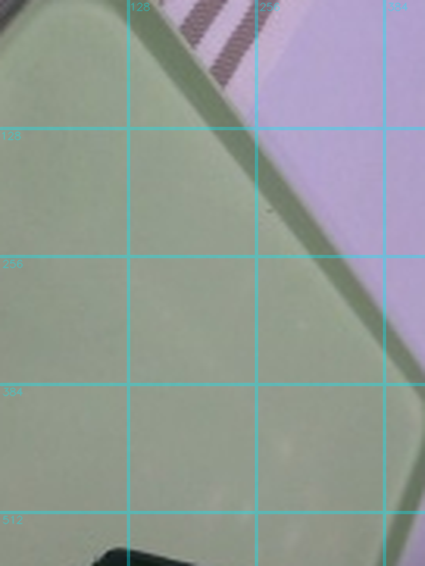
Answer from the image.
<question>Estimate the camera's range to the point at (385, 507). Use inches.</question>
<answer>17 inches</answer>
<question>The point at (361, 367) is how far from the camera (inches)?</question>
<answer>15 inches</answer>
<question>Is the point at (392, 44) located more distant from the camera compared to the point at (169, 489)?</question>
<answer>Yes</answer>
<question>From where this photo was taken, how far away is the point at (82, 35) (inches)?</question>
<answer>9 inches</answer>
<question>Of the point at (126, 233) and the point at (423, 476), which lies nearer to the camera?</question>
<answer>The point at (126, 233)</answer>
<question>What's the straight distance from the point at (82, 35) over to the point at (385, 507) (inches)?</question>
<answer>13 inches</answer>
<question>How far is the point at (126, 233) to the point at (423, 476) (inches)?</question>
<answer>12 inches</answer>
